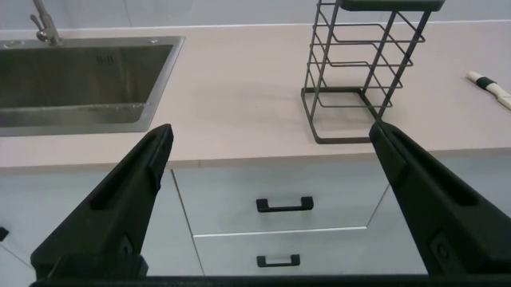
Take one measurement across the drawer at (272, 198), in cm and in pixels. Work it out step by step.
Real size ≈ 34.7 cm
Edge pixels: (183, 202), (382, 194)
Size in pixels = √((382 - 183)² + (202 - 194)²) = 199 px
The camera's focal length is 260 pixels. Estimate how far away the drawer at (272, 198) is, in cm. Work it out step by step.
Distance from the camera = focal length · real size / size in pixels = 260 · 34.7 / 199 = 45.3 cm
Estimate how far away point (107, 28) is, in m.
0.786
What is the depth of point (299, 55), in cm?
65.0
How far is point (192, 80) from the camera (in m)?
0.556
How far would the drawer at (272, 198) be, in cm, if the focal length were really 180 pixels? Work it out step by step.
Distance from the camera = focal length · real size / size in pixels = 180 · 34.7 / 199 = 31.4 cm
